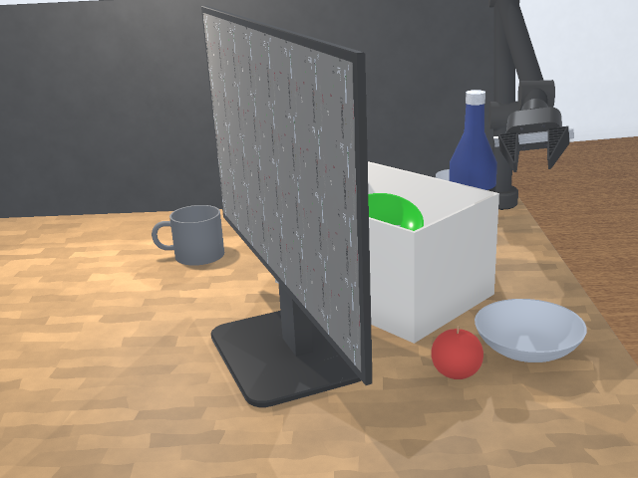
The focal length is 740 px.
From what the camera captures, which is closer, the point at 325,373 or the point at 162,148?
the point at 325,373

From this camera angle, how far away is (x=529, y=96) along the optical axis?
1.31 m

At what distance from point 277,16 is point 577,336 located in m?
0.99

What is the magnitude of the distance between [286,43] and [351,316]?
0.30 meters

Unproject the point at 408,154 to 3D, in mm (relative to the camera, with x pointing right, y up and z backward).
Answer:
(211, 199, -1756)

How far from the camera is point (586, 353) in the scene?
101.1 centimetres

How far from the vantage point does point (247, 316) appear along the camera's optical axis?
1.15 metres

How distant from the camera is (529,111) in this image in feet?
4.07

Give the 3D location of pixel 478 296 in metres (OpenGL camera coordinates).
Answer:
(0.247, -0.089, -1.149)

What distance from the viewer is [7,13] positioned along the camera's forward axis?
163.9cm

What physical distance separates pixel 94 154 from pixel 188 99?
270 millimetres

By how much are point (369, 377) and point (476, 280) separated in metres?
0.42

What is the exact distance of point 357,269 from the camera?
72.4 centimetres

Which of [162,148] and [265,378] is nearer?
[265,378]

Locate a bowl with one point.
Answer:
(530, 329)

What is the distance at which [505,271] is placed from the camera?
4.115 feet

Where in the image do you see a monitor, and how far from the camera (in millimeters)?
(293, 203), 870 millimeters

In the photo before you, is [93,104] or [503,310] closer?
[503,310]

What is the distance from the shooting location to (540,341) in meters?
1.04
